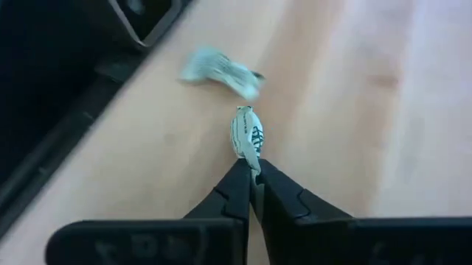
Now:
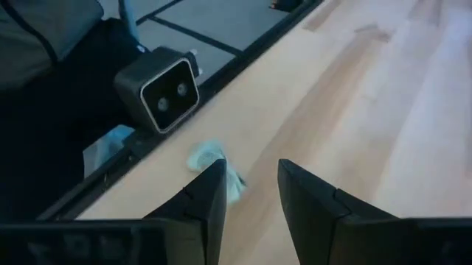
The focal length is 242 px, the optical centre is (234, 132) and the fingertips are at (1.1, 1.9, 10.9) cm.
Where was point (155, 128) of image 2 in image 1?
[135, 40]
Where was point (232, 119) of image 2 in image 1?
[224, 18]
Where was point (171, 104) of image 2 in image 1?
[145, 4]
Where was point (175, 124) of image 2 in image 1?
[158, 35]
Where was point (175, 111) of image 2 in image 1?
[152, 14]
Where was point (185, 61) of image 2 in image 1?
out of view
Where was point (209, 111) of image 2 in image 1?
[192, 15]
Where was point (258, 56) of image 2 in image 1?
out of view
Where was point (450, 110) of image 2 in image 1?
out of view
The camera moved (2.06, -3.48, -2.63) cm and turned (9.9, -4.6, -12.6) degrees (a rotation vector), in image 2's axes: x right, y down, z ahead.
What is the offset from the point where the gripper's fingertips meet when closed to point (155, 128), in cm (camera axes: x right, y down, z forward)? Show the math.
Match in image 1: (135, 40)
Lens distortion: small
Corrected for the turn = (135, 40) rotated by (-9.9, 4.6, 12.6) degrees = (178, 71)
Parallax in y = 71 - 128 = -57 px
Pixels from centre = 71 - 132 = -61 px
Depth = (focal length * move down - pixels from centre * move ahead) / parallax = (242 * (-3.48) - (-61) * (-2.63)) / (-57) = (-842.16 - 160.43) / (-57) = -1002.59 / (-57) = 17.6 cm
Right of the camera = (x - centre x) * depth / focal length = (155 - 234) * 17.6 / 242 = -5.7 cm
Down from the camera = (y - centre y) * depth / focal length = (128 - 132) * 17.6 / 242 = -0.3 cm
From the fingertips = (right, down, depth) - fingertips = (-5.7, -0.3, 17.6) - (1.1, 1.9, 10.9) = (-6.8, -2.2, 6.7) cm
If I closed now, would that point be between the fingertips? no
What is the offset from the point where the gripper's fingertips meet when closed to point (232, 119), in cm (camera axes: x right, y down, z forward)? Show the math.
Match in image 1: (224, 18)
Lens distortion: small
Corrected for the turn = (224, 18) rotated by (-9.9, 4.6, 12.6) degrees = (263, 68)
Parallax in y = 68 - 119 = -51 px
Pixels from centre = 68 - 132 = -64 px
Depth = (focal length * move down - pixels from centre * move ahead) / parallax = (242 * (-3.48) - (-64) * (-2.63)) / (-51) = (-842.16 - 168.32) / (-51) = -1010.48 / (-51) = 19.8 cm
Right of the camera = (x - centre x) * depth / focal length = (232 - 234) * 19.8 / 242 = -0.2 cm
Down from the camera = (y - centre y) * depth / focal length = (119 - 132) * 19.8 / 242 = -1.1 cm
From the fingertips = (right, down, depth) - fingertips = (-0.2, -1.1, 19.8) - (1.1, 1.9, 10.9) = (-1.3, -3.0, 8.9) cm
If I closed now, would that point be between the fingertips? no
